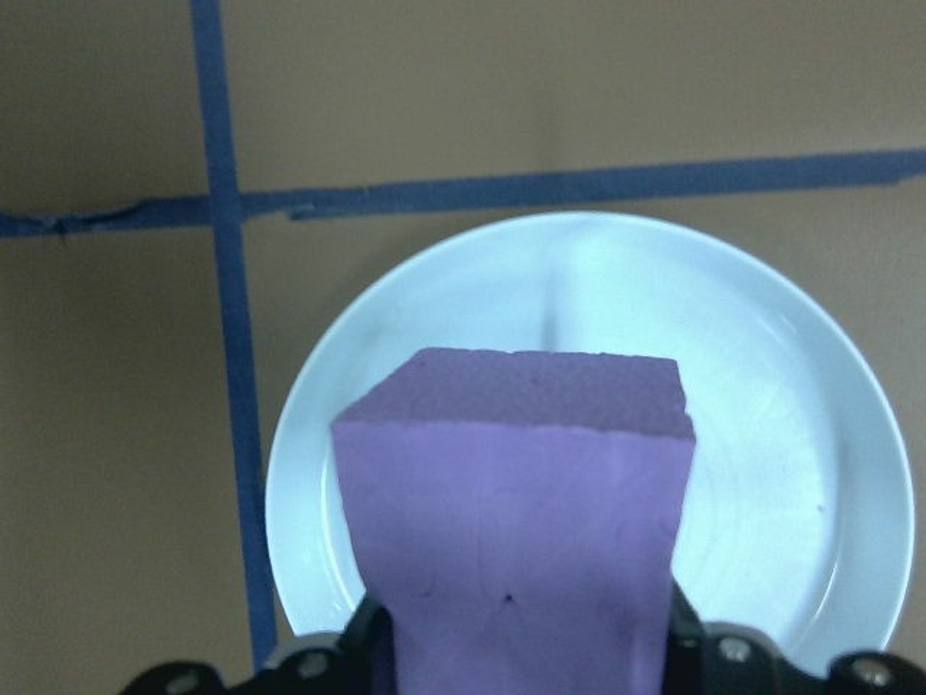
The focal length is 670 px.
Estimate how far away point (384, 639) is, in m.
0.12
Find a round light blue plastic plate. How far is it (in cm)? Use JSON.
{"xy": [783, 435], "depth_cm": 19.9}
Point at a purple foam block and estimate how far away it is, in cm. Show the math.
Pixel: (521, 507)
Opposite edges: (347, 521), (679, 521)
Span in pixels = 679 − 347 = 332 px
Real span ≈ 5.7 cm
Distance = focal length × real span ÷ span in pixels = 670 × 5.7 ÷ 332 = 11.5 cm
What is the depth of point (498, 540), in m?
0.12
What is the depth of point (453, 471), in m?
0.12
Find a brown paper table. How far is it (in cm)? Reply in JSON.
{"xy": [116, 435], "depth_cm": 23.4}
